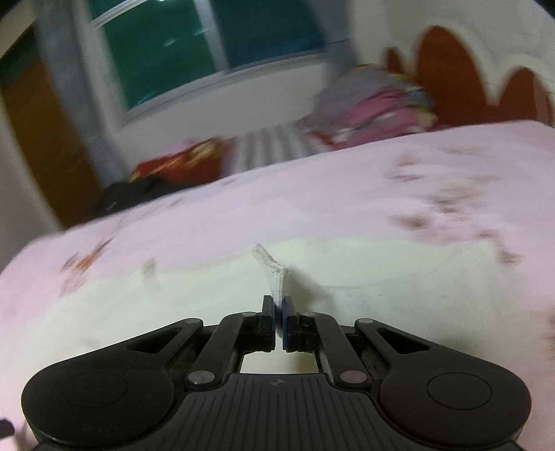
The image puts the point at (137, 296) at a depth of twenty-eight centimetres.
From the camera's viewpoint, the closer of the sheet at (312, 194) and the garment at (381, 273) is the garment.
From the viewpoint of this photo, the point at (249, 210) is thirty-six centimetres away.
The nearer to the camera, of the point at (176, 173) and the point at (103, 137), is the point at (176, 173).
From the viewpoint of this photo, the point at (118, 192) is ninety-three centimetres away.
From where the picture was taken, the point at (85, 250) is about forty centimetres away.
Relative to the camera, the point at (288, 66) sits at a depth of one hundred thirty-four centimetres.
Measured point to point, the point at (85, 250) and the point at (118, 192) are sixty-five centimetres apart.
